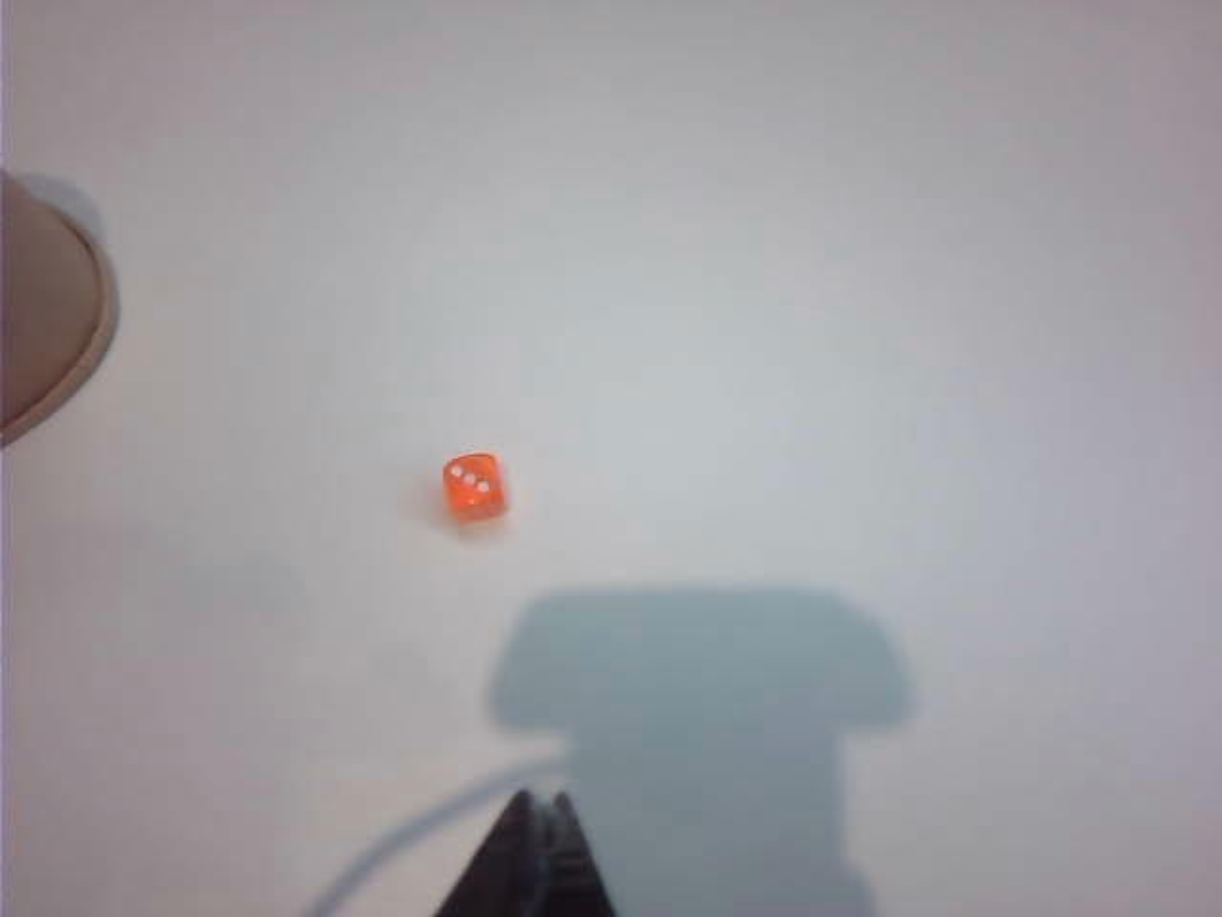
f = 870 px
lens-to-orange die at (470, 486) distance	7.4 inches
grip width for the orange die at (470, 486)	0.5 inches
